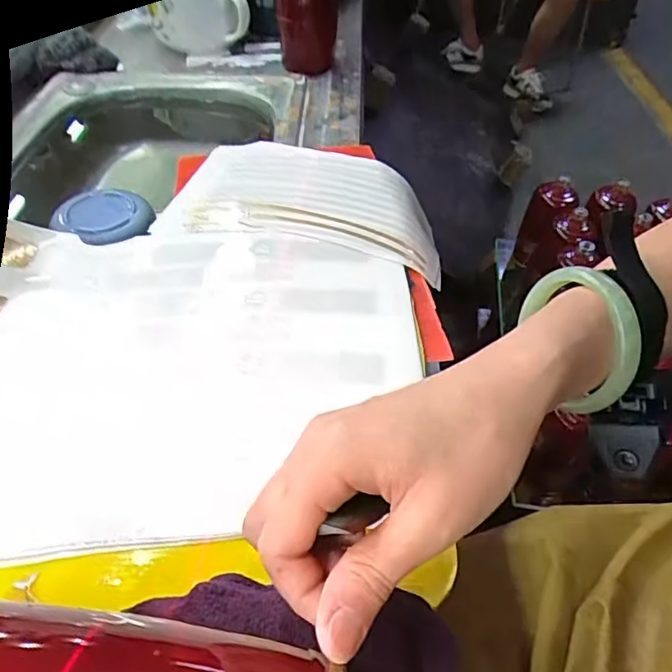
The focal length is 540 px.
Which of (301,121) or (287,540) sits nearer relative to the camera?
(287,540)

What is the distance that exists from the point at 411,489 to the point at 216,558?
151 millimetres

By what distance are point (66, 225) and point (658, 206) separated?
3.310ft

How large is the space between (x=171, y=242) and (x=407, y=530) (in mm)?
370

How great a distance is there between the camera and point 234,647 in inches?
7.93

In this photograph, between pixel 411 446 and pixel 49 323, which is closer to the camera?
pixel 411 446

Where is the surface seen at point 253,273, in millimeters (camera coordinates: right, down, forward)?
(-69, -52, 449)

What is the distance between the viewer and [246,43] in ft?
2.78

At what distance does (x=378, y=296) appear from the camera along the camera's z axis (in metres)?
0.44

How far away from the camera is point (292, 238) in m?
0.48

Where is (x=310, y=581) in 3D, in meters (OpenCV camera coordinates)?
(-0.010, 0.092, 0.203)

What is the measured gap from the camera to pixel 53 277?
1.477 feet

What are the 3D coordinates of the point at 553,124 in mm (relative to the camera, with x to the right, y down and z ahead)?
(1008, -981, 2492)

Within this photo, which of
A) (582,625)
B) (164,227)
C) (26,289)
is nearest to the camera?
(582,625)

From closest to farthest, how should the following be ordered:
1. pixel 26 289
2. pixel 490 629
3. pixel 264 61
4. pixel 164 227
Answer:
pixel 490 629 → pixel 26 289 → pixel 164 227 → pixel 264 61

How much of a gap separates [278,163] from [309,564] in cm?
44.7

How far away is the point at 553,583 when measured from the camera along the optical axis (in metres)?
0.38

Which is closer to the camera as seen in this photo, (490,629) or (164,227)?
(490,629)

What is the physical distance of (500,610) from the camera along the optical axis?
0.39 m

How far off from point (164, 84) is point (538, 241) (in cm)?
67.6

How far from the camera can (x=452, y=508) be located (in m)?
0.20

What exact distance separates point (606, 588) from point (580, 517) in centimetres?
8.4

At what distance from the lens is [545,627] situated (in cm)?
36.6
